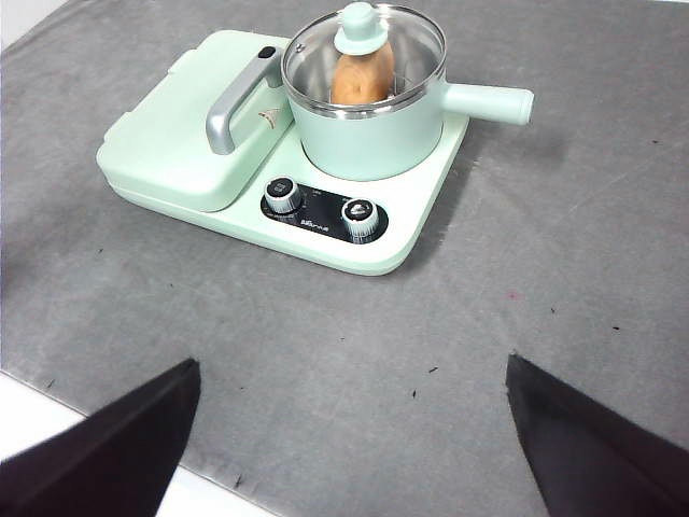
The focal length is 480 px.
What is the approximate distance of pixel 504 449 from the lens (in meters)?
0.383

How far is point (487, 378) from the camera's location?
1.367 feet

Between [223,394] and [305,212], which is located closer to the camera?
[223,394]

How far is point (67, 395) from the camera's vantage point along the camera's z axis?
1.510 ft

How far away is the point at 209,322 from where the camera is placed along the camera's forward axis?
1.589 ft

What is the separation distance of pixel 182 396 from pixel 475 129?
54.4 centimetres

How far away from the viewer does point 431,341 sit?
1.450ft

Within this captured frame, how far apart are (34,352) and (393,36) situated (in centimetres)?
48.4

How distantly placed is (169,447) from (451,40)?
0.708 meters

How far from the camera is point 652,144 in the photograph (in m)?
0.536

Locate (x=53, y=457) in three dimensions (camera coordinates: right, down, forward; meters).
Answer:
(-0.048, 0.032, 0.078)

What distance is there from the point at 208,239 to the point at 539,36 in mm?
524

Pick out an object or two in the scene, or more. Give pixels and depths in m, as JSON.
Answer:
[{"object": "potato", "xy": [362, 74], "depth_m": 0.454}]

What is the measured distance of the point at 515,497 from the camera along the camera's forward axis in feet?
1.194

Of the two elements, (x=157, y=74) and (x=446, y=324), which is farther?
(x=157, y=74)

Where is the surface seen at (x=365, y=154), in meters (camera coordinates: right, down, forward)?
(0.012, -0.097, 0.459)

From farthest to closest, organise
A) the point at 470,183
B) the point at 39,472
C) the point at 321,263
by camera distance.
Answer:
the point at 470,183 → the point at 321,263 → the point at 39,472

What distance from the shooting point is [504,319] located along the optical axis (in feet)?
1.460
